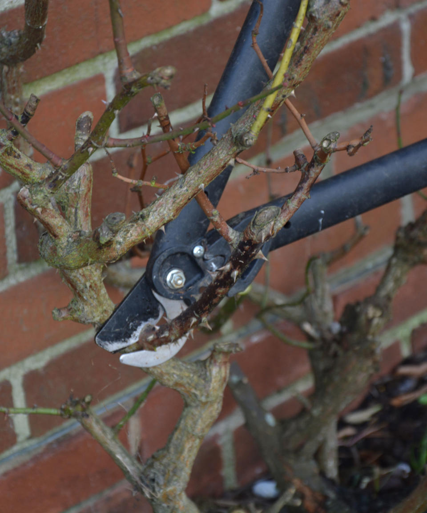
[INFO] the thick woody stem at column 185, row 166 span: 106 mm
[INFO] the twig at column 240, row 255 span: 188 mm
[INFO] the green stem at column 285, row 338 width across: 6 mm
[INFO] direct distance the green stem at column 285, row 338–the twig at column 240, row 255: 359 mm
